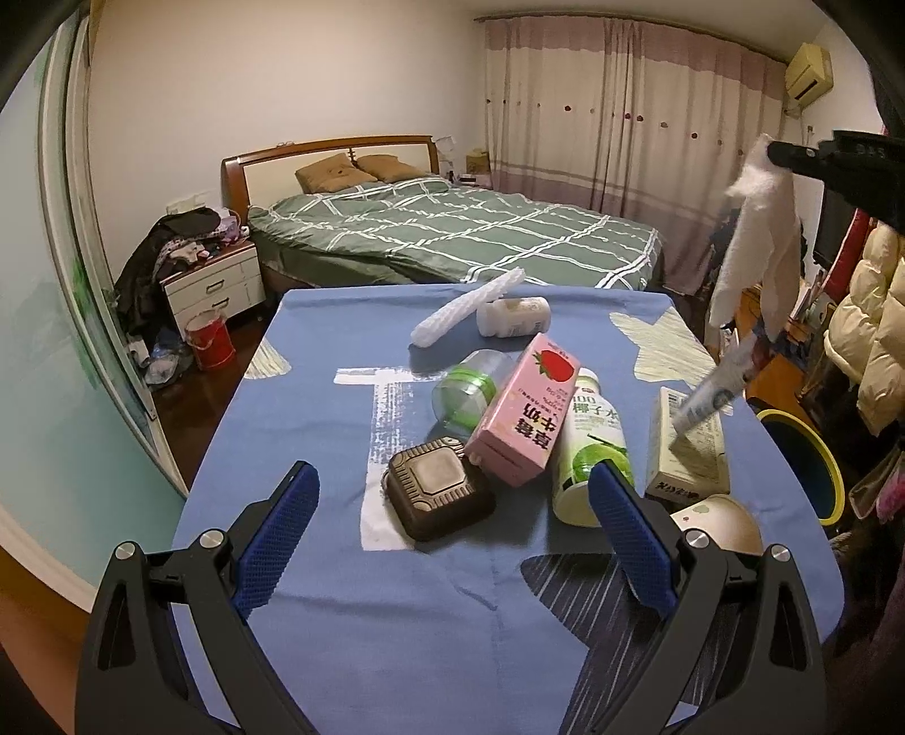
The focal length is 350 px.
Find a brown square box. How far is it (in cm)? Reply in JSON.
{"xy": [438, 495], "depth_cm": 21.9}
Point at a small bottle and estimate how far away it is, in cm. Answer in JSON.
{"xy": [511, 317], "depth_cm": 39.7}
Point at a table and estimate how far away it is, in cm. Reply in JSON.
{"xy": [317, 649], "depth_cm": 14.9}
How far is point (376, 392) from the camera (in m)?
0.339
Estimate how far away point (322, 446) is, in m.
0.281
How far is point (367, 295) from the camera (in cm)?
46.8
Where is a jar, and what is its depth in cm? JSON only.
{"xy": [464, 389], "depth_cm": 27.4}
